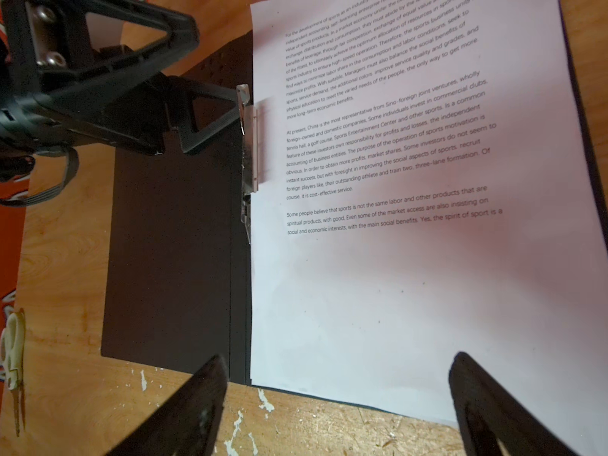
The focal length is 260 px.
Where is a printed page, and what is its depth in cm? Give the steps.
Pixel: (428, 241)
Opposite edges: (252, 227), (600, 228)
Apparent size = sqrt((600 - 252)^2 + (228 - 227)^2) = 348 px
Actual size: about 21.8 cm
Distance from the camera = focal length * actual size / apparent size = 260 * 21.8 / 348 = 16.3 cm
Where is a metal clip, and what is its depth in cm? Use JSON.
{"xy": [248, 116], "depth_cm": 22.5}
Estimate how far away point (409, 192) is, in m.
0.162
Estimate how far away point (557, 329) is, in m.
0.122
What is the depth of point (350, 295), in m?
0.173
